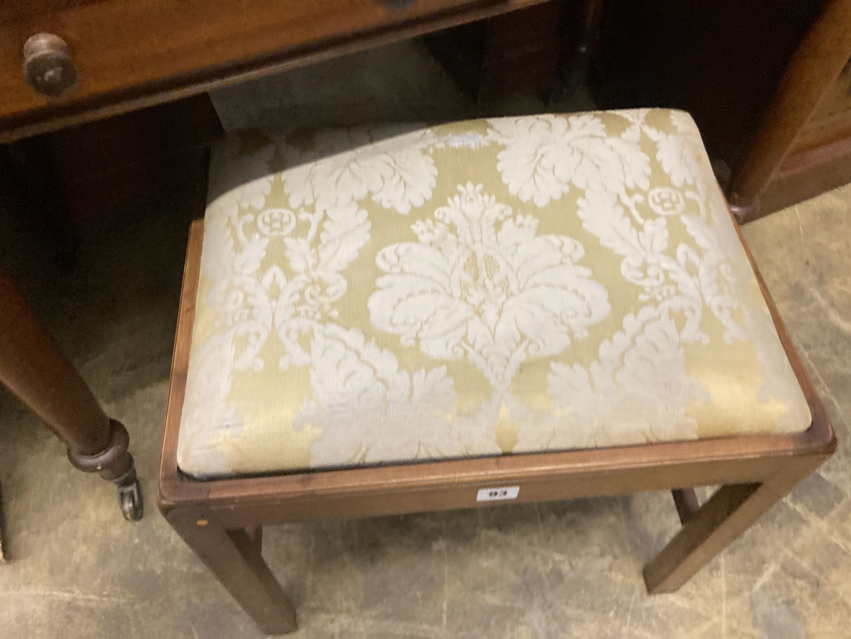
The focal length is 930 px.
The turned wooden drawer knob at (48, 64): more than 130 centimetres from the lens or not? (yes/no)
no
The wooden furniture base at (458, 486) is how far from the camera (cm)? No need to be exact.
I'd estimate 74 centimetres.
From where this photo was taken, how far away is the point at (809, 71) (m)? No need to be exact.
Close to 1.03 metres.
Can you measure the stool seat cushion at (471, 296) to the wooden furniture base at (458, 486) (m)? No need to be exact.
Best guess: 0.15 metres.
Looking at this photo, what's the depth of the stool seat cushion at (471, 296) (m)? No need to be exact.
About 0.77 metres from the camera.
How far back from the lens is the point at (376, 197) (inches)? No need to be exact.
It's about 33 inches away.
